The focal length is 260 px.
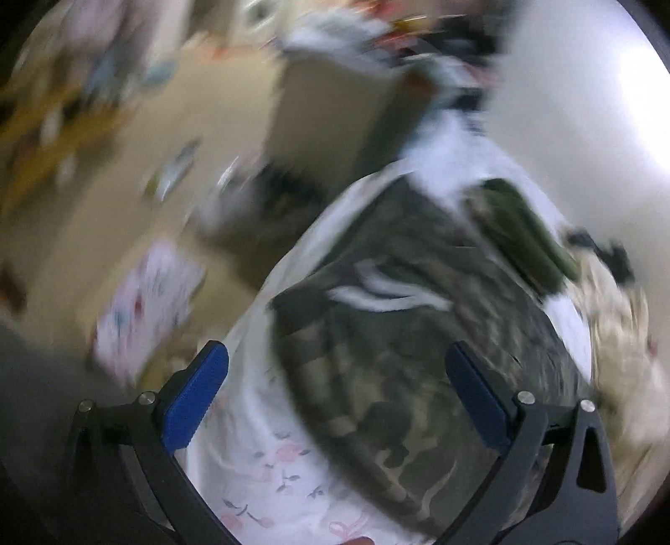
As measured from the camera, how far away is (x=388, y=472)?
187 millimetres

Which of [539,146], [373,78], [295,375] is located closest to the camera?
[295,375]

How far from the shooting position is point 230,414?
16.6cm

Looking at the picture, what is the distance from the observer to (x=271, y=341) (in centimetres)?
20.8

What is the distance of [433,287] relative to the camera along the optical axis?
1.018ft

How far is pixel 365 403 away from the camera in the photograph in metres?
0.222

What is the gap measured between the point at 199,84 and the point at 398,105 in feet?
5.191

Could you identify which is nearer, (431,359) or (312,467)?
(312,467)

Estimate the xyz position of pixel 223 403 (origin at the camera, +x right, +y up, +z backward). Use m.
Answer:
(-0.089, -0.107, -0.171)

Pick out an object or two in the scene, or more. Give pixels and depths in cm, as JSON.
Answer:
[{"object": "floor", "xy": [126, 189], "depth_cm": 69.2}, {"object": "white floral sheet", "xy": [260, 461], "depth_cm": 14.9}]

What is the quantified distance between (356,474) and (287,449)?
0.241 feet

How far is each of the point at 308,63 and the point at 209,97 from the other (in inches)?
39.83

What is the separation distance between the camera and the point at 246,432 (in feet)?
0.519

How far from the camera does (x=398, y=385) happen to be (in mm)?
248

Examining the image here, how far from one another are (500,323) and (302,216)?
643mm

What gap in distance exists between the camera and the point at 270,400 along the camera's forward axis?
0.180 m

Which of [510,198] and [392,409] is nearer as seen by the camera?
[392,409]

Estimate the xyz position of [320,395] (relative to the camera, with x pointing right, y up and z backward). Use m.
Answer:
(-0.014, -0.110, -0.206)
